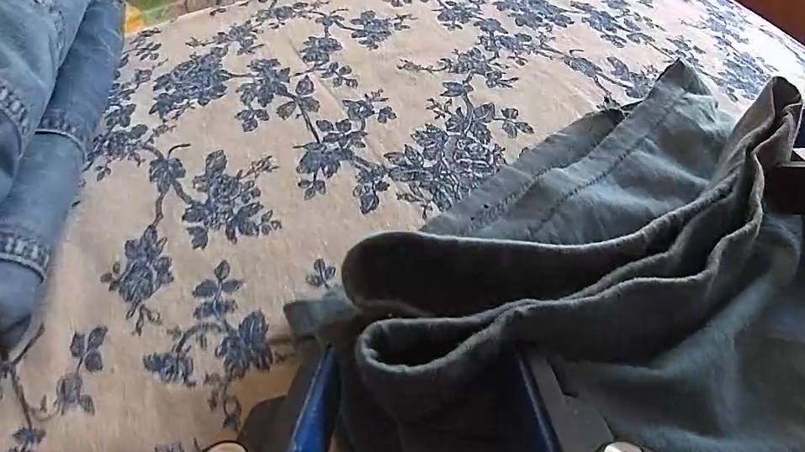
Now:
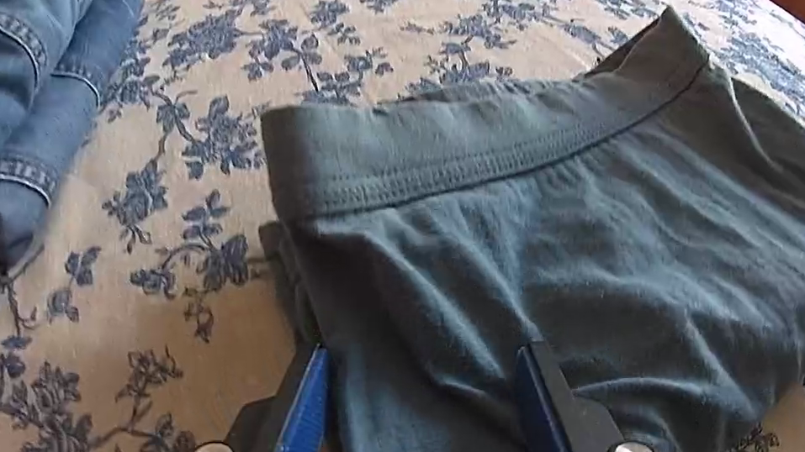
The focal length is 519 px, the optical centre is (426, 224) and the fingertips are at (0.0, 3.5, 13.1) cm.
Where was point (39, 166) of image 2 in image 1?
[31, 239]
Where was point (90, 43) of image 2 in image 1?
[72, 92]
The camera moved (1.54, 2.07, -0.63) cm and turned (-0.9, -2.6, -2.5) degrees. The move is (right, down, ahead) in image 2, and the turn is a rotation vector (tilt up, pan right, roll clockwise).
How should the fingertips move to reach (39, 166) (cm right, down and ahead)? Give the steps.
Match in image 1: (31, 239)
Lens distortion: too large to triangulate
Depth by eye: about 16.9 cm
Right of the camera: about -15.9 cm
Down from the camera: about -2.4 cm
From the fingertips = (right, down, depth) - fingertips = (-15.9, -2.4, 16.9) - (0.0, 3.5, 13.1) = (-15.9, -5.9, 3.8) cm
Would closing now pinch that exact spot? no
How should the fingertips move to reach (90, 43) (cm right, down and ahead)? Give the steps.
Match in image 1: (72, 92)
Lens distortion: too large to triangulate
Depth by eye: about 22.3 cm
Right of the camera: about -18.1 cm
Down from the camera: about -9.7 cm
From the fingertips = (right, down, depth) - fingertips = (-18.1, -9.7, 22.3) - (0.0, 3.5, 13.1) = (-18.1, -13.2, 9.2) cm
Would closing now pinch that exact spot? no
